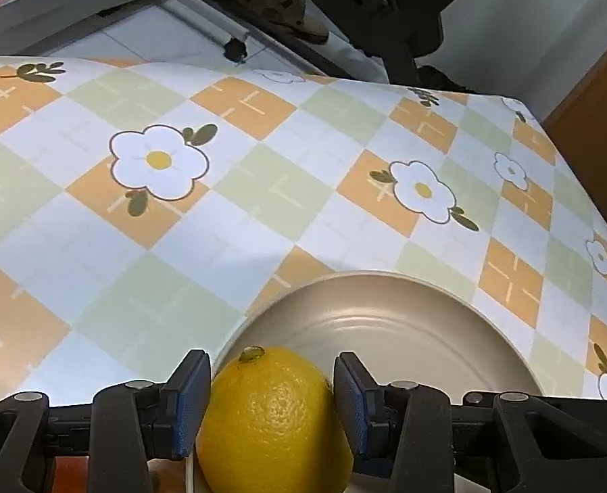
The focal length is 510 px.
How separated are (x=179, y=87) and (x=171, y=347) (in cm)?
18.1

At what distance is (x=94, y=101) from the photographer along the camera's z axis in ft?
0.912

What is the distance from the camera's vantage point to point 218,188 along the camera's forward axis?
27.8 centimetres

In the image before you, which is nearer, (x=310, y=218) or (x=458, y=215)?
(x=310, y=218)

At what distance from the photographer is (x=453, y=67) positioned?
131.4 cm

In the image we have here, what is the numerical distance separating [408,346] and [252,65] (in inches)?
42.08

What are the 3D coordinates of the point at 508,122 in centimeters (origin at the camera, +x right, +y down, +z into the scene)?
(21.3, -12.6, 48.1)

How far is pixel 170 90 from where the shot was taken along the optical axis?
30.9cm

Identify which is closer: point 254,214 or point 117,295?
point 117,295

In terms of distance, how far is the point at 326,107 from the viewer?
0.362 m

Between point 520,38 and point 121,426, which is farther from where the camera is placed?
point 520,38

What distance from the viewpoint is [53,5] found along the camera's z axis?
2.732 ft

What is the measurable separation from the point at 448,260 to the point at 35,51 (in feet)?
3.237

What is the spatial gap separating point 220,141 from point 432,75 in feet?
3.822

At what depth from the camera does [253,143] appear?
0.309 m

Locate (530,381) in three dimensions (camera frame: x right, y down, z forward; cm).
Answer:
(12.6, 7.4, 25.2)

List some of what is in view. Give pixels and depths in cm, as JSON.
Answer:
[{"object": "yellow lemon", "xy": [274, 423], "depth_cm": 13.9}, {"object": "beige plate", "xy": [387, 321], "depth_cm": 25.6}, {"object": "checked tablecloth", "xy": [9, 193], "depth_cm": 22.1}]

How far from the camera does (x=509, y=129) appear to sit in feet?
1.551
